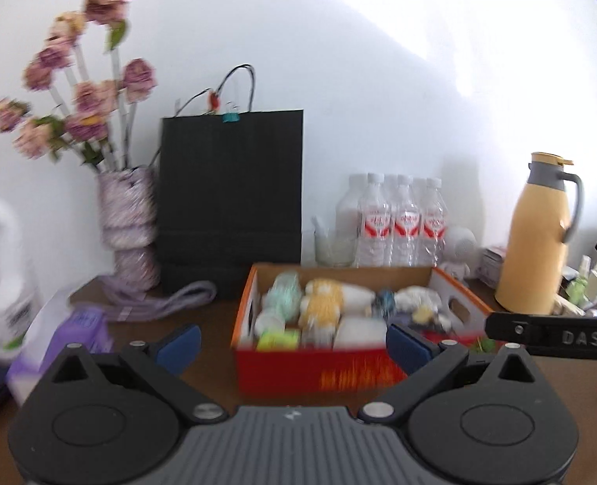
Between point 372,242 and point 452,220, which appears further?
point 452,220

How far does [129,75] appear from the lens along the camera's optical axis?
335 millimetres

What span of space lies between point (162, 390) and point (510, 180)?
769 mm

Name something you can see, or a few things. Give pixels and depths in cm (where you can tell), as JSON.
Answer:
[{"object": "glass cup", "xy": [332, 248]}, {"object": "green tissue pack", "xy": [277, 336], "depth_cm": 35.8}, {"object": "purple cord", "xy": [166, 303]}, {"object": "orange-rimmed cardboard box", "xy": [314, 367], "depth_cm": 26.8}, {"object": "yellow-and-white plush toy", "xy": [322, 301], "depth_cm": 39.6}, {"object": "purple tissue pack", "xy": [82, 328], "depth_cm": 25.0}]

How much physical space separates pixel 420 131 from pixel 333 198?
234mm

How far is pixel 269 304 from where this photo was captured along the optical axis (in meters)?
0.401

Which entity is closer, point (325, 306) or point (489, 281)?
point (325, 306)

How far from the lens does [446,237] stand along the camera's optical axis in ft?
1.804

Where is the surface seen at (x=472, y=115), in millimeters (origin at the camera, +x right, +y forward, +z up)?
(387, 524, 286)

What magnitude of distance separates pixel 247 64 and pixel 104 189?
1.157 ft

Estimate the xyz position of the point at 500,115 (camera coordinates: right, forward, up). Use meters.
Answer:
(0.475, 0.521, 0.305)

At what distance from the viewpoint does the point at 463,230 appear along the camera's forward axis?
0.538 m

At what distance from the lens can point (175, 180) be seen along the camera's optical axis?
0.449 meters

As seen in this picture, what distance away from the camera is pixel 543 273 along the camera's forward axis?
39.0cm

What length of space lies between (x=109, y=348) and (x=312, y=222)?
428 mm

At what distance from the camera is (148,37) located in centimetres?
45.8

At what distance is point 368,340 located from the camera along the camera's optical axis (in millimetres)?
329

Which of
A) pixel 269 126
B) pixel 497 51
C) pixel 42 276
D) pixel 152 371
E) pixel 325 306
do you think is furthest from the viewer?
pixel 42 276
